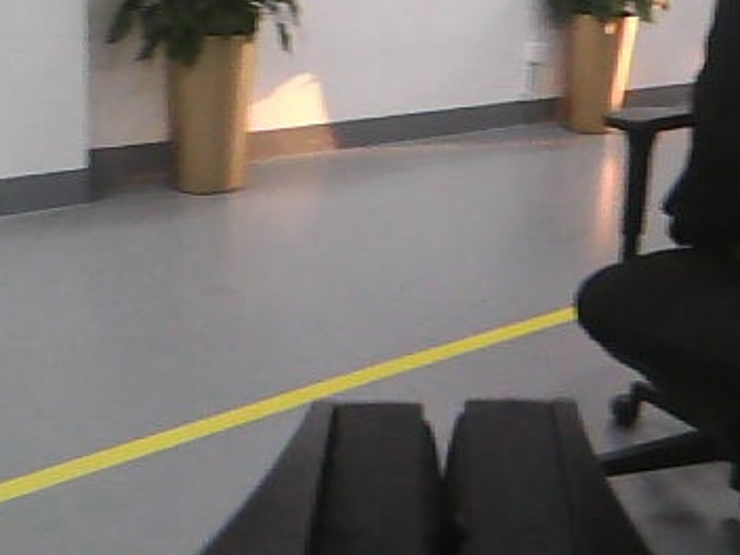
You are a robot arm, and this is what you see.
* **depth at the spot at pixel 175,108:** 3.435 m
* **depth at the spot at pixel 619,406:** 2.031 m
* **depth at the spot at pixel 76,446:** 1.886 m
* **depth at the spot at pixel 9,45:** 3.035 m
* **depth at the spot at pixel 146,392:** 2.065 m
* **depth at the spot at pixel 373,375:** 2.152 m
